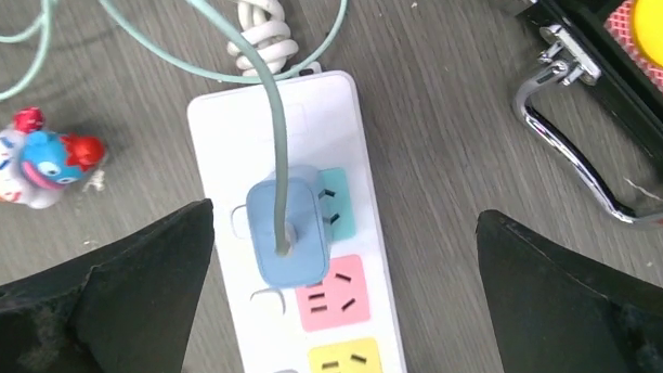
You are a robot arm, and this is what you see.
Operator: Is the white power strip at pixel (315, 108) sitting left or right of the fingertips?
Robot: left
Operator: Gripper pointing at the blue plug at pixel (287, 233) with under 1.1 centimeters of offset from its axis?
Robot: No
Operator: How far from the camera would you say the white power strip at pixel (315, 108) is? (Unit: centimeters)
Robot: 21.3
